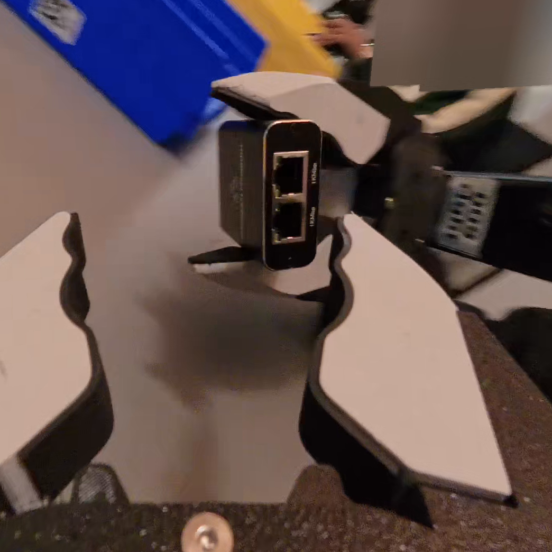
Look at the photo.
true distance the point at (239, 319) to the point at (290, 208):
17.9 centimeters
the point at (339, 288) z-depth:
10.1 centimeters
the point at (70, 101) z-depth:
31.5 centimeters
depth at the point at (239, 319):
32.0 centimeters
Euclidean the point at (129, 480)–the point at (70, 101):
28.5 centimeters
the point at (307, 134) depth from viewpoint:
14.5 centimeters
the point at (129, 480) z-depth:
19.1 centimeters
Euclidean the point at (339, 288)–the point at (307, 134):
6.8 centimeters
